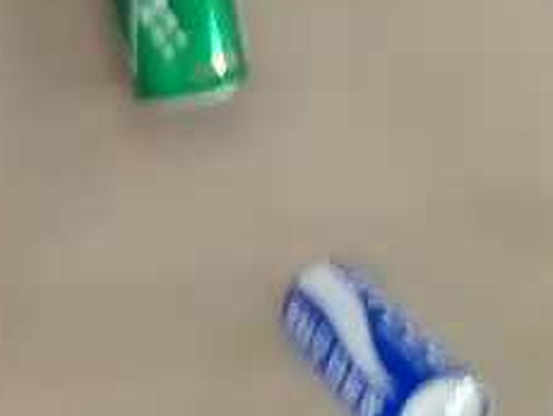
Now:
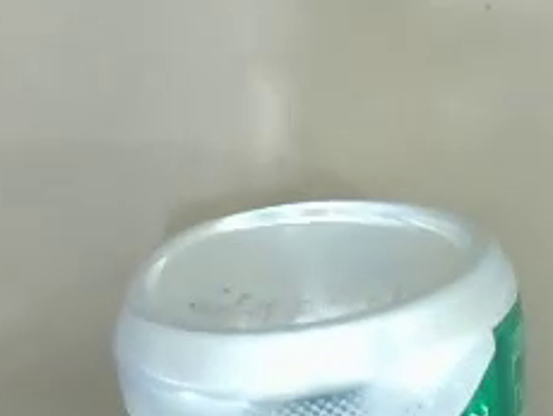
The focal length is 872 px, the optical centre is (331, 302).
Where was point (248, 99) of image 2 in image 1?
out of view
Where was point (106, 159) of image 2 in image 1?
out of view
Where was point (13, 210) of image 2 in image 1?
out of view
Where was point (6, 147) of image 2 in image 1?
out of view
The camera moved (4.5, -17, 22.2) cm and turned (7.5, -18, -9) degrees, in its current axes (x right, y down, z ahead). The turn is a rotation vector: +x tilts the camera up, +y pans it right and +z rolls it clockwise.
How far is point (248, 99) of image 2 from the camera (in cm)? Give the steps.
Match in image 1: out of view, so can't triangulate
Estimated depth ≈ 11.8 cm
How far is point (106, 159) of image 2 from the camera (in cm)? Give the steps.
Match in image 1: out of view, so can't triangulate
Estimated depth ≈ 11.8 cm
